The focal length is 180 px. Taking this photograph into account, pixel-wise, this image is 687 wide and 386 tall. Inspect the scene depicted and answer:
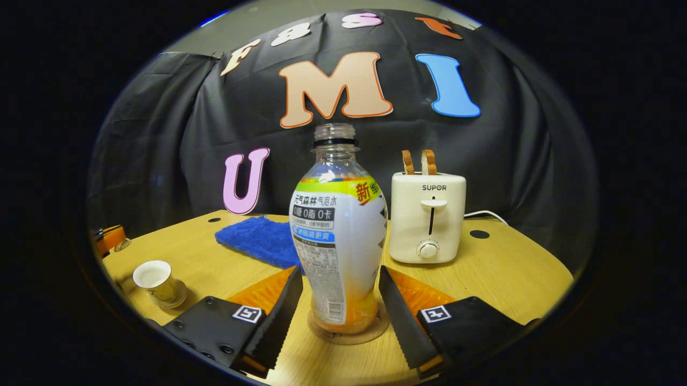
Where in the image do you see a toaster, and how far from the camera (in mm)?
(428,217), 258 mm

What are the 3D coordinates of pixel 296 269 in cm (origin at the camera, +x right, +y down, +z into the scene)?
(-4.2, 7.0, 13.1)

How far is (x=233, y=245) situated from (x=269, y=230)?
0.325 ft

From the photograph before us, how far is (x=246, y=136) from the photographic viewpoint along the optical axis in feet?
2.073

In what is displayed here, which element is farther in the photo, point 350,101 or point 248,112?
point 248,112

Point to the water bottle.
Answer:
[339,241]

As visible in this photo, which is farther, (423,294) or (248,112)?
(248,112)

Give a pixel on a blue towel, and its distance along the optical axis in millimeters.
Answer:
[257, 238], 333 millimeters

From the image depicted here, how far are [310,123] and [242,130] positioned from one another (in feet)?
1.188

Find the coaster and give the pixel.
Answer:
[348, 332]

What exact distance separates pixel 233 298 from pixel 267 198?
0.651 m

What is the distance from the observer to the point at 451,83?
14.08 inches

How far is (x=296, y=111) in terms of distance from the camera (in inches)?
20.81

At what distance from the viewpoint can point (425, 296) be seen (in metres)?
0.088

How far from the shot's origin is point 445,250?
10.01 inches

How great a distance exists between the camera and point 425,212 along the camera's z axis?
259mm

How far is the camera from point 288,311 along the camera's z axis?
8.7cm

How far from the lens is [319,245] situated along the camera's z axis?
92 millimetres

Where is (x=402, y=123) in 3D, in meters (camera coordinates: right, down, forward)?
(0.175, -0.257, 0.462)

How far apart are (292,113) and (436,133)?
49.3cm

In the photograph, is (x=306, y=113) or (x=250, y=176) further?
(x=250, y=176)
